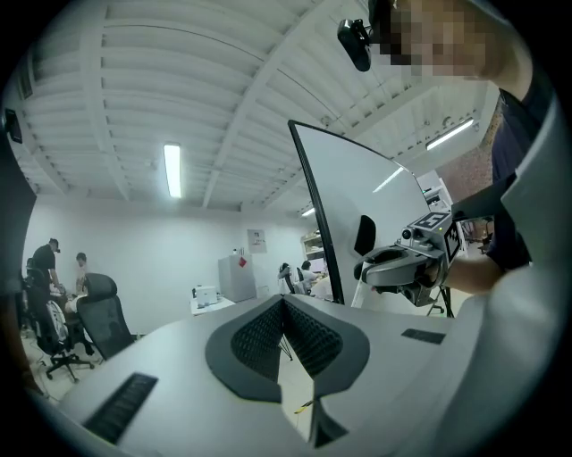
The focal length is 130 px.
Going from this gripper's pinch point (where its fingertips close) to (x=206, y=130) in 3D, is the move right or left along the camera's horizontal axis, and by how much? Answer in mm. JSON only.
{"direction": "left", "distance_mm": 1011}

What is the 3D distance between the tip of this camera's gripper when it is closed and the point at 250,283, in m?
2.615

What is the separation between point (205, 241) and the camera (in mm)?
2678

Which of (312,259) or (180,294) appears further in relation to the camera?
(312,259)

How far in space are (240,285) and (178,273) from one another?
1.294 meters

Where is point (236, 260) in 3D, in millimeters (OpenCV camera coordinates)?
(-862, 646, 2390)

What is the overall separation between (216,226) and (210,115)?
7.417 feet

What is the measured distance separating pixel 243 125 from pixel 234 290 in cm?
255.3

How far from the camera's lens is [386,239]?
38.6 centimetres

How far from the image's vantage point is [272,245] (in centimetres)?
349.5

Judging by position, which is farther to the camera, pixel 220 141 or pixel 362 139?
pixel 362 139

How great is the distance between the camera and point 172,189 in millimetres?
1732

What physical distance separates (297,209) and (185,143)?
11.202 ft

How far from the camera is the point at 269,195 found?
10.932 feet

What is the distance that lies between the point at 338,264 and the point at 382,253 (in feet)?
0.356

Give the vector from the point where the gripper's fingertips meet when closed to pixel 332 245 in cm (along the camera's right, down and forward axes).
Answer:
(10.8, -0.8, 19.1)

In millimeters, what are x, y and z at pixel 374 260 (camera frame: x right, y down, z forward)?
(142, 54, 184)

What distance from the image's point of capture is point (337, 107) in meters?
1.358

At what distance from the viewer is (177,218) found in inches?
97.10

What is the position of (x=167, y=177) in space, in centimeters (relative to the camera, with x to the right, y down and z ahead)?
(-159.0, -66.9, 147.1)

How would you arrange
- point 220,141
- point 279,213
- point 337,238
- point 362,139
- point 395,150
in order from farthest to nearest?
point 279,213 > point 395,150 > point 362,139 > point 220,141 > point 337,238

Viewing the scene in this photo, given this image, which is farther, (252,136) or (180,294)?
(180,294)

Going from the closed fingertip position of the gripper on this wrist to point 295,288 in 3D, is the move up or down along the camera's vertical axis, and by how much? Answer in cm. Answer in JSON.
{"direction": "down", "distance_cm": 111.7}

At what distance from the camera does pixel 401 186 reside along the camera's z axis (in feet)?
2.009

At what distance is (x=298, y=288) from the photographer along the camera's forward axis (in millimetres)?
2300

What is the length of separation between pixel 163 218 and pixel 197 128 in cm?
203.5

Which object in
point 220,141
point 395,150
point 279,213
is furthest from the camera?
point 279,213
